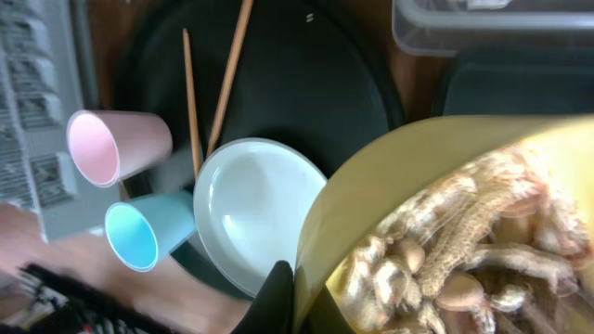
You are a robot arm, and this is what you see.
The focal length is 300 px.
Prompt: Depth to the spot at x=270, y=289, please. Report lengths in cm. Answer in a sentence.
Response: The camera sees the spot at x=270, y=289 at a depth of 7.3 cm.

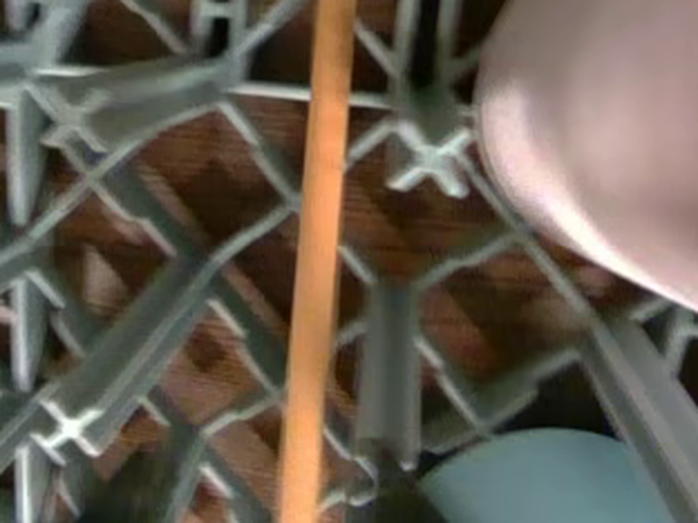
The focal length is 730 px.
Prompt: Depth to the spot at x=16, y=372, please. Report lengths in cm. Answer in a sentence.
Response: The camera sees the spot at x=16, y=372 at a depth of 20.8 cm.

